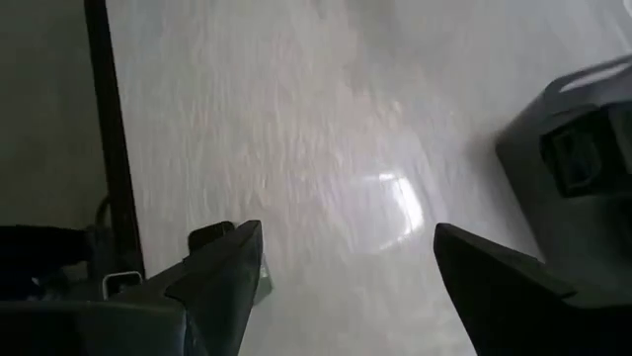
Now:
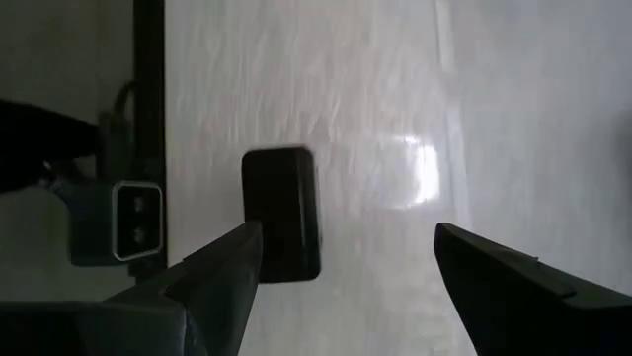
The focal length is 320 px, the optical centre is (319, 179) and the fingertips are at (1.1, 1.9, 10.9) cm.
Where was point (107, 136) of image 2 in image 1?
[93, 244]
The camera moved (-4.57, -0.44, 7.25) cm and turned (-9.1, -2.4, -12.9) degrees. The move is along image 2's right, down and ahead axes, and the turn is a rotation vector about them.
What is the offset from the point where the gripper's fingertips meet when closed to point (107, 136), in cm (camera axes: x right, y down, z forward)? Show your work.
Same point in image 1: (93, 244)
Lens distortion: small
Without the rotation = (93, 244) rotated by (9.1, 2.4, 12.9) degrees = (111, 143)
Parallax in y = 143 - 136 = 7 px, too small to triangulate
Depth ≈ 19.0 cm
Right of the camera ≈ -12.8 cm
Down from the camera ≈ -2.6 cm
From the fingertips = (right, down, depth) - fingertips = (-12.8, -2.6, 19.0) - (1.1, 1.9, 10.9) = (-13.9, -4.5, 8.1) cm
Between the fingers? no
